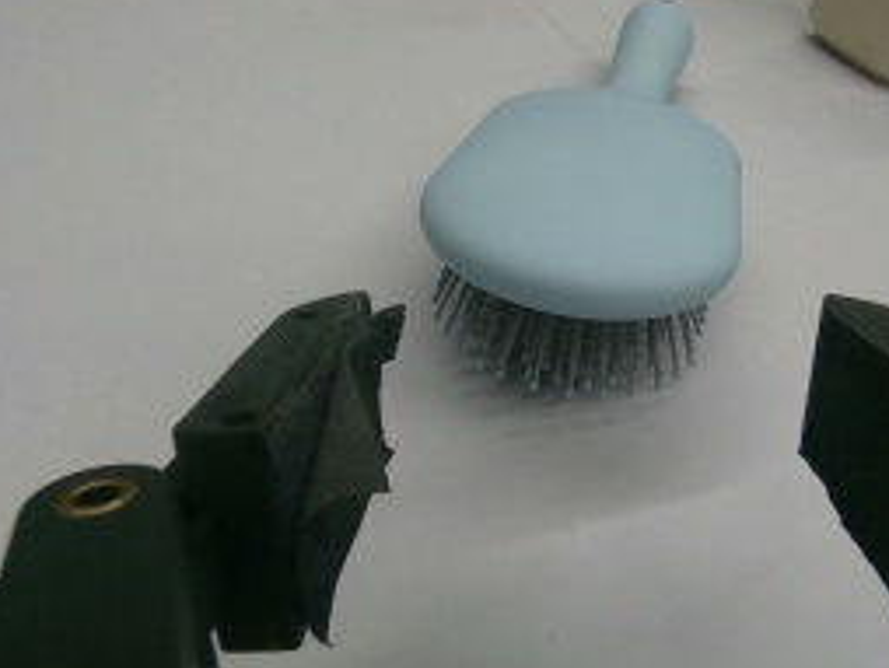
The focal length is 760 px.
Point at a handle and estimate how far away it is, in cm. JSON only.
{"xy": [652, 54], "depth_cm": 26.8}
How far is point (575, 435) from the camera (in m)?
0.176
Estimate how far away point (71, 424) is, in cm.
16.0
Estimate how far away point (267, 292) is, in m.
0.197
